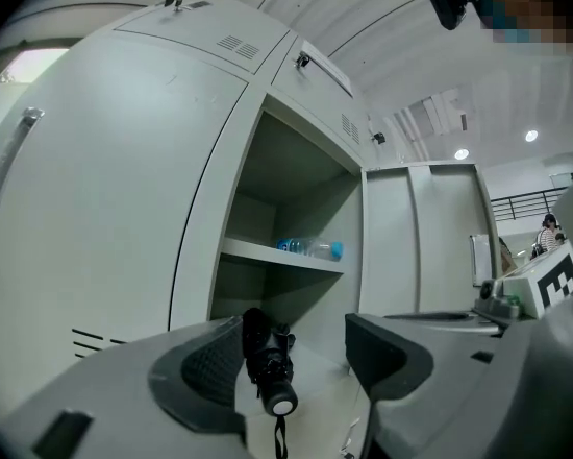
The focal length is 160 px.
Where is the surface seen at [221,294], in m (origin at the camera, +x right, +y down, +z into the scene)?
(-0.221, 0.217, 0.482)

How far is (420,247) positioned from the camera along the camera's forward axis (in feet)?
0.712

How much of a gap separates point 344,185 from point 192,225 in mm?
350

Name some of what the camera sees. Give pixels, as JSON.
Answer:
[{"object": "umbrella", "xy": [267, 364]}]

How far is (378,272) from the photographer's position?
0.256 meters

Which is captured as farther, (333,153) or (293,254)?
(333,153)

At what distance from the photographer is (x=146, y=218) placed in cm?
10.0

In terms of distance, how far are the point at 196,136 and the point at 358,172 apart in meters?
0.321

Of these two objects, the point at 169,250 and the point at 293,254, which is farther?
the point at 293,254

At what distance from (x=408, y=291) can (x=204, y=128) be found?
0.363 meters

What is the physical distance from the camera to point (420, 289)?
198 millimetres

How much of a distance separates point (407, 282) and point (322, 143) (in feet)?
0.955

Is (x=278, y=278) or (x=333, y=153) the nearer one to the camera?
(x=333, y=153)

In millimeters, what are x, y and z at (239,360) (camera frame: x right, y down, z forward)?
(-29, 77, 74)

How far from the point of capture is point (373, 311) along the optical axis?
23.8 centimetres

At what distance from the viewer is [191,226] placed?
120 millimetres

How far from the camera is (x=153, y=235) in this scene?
0.102 metres

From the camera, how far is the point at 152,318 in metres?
0.089
